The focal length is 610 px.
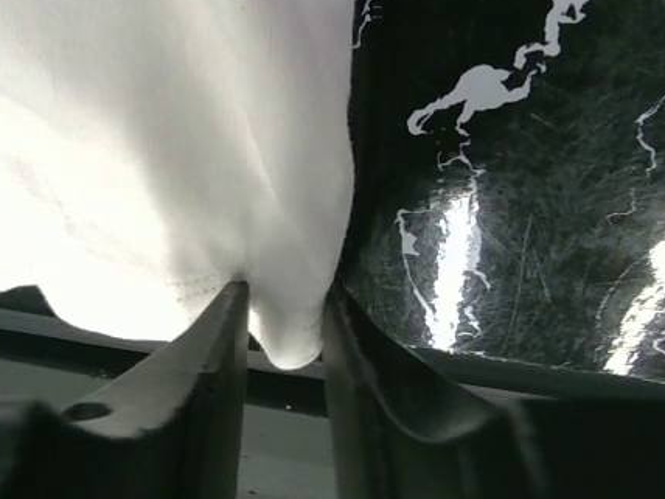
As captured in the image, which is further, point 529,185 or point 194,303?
point 194,303

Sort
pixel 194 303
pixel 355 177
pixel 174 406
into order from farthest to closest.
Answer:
pixel 194 303
pixel 355 177
pixel 174 406

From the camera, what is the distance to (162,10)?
102 millimetres

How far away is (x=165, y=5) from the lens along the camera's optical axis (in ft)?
0.333

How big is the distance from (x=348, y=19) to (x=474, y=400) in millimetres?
65

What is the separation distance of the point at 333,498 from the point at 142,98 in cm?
17.7

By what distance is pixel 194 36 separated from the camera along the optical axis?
0.344 ft

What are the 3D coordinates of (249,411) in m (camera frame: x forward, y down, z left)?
(0.207, 0.054, 0.028)

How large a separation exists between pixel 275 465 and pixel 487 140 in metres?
0.158

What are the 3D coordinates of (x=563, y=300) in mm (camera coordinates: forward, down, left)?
(144, 12, -53)

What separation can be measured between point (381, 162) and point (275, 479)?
157 mm

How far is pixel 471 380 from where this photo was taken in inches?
6.83

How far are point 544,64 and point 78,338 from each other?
171mm

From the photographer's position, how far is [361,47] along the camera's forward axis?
10.8cm

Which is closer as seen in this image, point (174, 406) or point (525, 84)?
point (174, 406)

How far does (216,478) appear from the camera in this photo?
0.298 feet

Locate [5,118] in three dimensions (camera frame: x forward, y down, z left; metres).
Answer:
(0.119, -0.027, 0.067)

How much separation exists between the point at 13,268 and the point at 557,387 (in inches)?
5.92

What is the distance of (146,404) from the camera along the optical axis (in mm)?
77

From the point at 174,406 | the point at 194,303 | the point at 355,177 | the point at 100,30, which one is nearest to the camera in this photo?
the point at 174,406

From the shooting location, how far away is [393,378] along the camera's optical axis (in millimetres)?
89

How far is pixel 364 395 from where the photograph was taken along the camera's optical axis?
0.083 meters

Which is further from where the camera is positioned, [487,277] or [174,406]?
[487,277]
